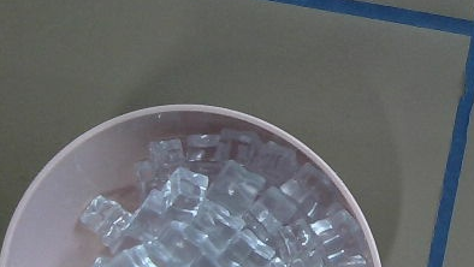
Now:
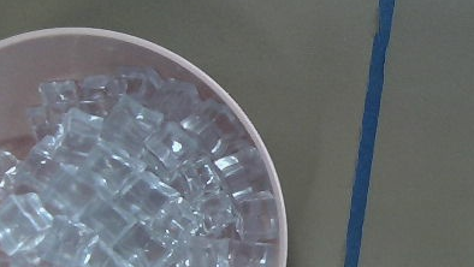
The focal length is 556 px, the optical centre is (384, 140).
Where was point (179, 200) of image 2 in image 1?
[276, 260]
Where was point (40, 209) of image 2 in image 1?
[147, 261]
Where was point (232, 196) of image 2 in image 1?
[326, 258]
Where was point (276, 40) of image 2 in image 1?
[364, 99]
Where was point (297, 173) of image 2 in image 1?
[378, 228]
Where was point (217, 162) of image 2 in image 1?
[312, 226]
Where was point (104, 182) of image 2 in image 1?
[206, 238]
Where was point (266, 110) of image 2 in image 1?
[351, 165]
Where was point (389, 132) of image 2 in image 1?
[469, 193]
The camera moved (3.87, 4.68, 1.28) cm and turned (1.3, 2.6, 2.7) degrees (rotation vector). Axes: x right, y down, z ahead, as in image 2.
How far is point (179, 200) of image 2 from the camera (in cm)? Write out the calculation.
Same point in image 1: (276, 260)
Lens distortion: small
Without the rotation = (276, 260) rotated by (-1.3, -2.6, -2.7) degrees = (255, 280)
Parallax in y = 280 - 200 = 80 px
Pixels from centre = 280 - 140 = 140 px
Depth = (focal length * move down - pixels from centre * move ahead) / parallax = (556 * 4.68 - 140 * 1.28) / 80 = (2602.08 - 179.2) / 80 = 2422.88 / 80 = 30.3 cm
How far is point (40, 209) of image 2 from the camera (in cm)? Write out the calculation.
Same point in image 1: (147, 261)
Lens distortion: small
Without the rotation = (147, 261) rotated by (-1.3, -2.6, -2.7) degrees = (122, 289)
Parallax in x = 122 - 40 = 82 px
Pixels from centre = 122 - 384 = -262 px
Depth = (focal length * move right - pixels from centre * move ahead) / parallax = (556 * 3.87 - (-262) * 1.28) / 82 = (2151.72 - (-335.36)) / 82 = 2487.08 / 82 = 30.3 cm
